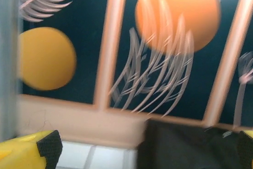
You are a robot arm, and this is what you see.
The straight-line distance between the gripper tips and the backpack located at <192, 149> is 0.367 m.
